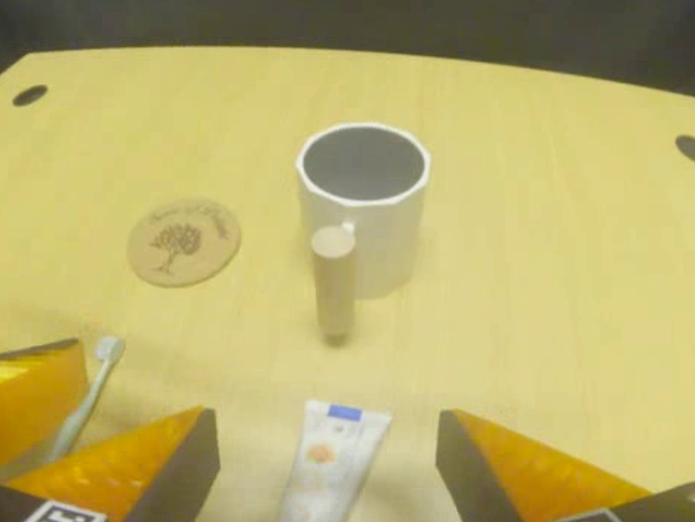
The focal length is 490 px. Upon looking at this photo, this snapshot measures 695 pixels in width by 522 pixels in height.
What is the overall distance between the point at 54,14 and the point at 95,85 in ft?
1.126

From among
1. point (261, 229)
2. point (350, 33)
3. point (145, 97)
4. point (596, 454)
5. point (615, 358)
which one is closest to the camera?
point (596, 454)

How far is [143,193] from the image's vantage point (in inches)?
15.22

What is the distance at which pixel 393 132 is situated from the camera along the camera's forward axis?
11.05 inches

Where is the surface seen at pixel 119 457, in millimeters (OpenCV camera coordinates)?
(-61, 63, 109)

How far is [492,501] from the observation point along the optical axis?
10.4 centimetres

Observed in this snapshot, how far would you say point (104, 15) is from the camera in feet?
2.072

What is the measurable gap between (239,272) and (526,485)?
0.267m

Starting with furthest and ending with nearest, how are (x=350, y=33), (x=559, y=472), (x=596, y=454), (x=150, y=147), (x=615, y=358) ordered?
(x=350, y=33) → (x=150, y=147) → (x=615, y=358) → (x=596, y=454) → (x=559, y=472)

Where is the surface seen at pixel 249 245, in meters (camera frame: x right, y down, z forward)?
(-0.073, -0.012, 0.350)

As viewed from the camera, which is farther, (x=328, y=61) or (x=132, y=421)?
(x=328, y=61)

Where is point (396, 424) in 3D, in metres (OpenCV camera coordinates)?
(0.028, 0.108, 0.260)

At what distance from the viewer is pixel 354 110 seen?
0.467 m

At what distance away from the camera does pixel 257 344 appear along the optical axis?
0.296m

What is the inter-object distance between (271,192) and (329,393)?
198 millimetres

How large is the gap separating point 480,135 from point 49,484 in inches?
17.63

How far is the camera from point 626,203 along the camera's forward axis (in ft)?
1.195

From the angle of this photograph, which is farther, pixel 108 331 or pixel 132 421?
pixel 108 331

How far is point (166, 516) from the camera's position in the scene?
0.318 ft

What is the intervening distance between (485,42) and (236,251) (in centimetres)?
46.7

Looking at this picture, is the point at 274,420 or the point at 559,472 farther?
the point at 274,420

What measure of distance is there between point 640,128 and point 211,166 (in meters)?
0.460

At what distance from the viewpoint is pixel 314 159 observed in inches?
11.16
